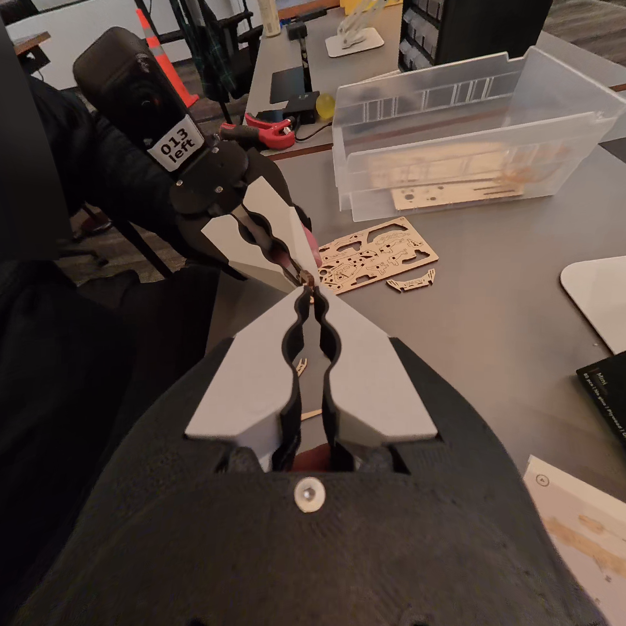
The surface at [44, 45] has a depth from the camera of 3348 millimetres.
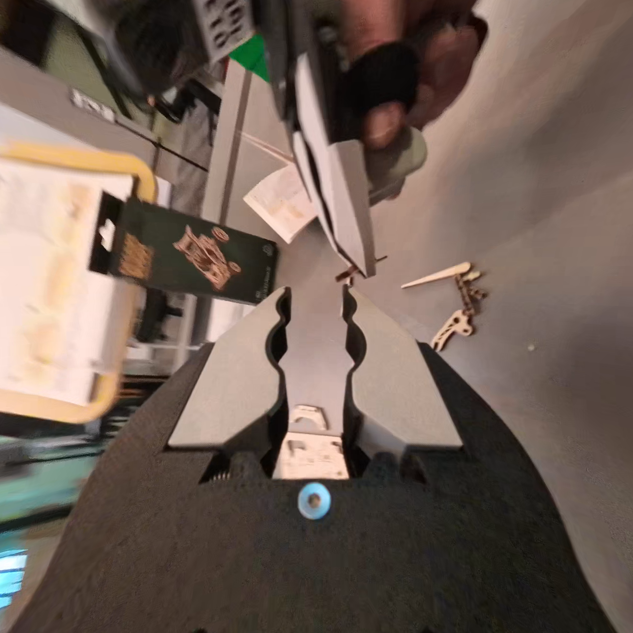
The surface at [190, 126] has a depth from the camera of 4292 millimetres.
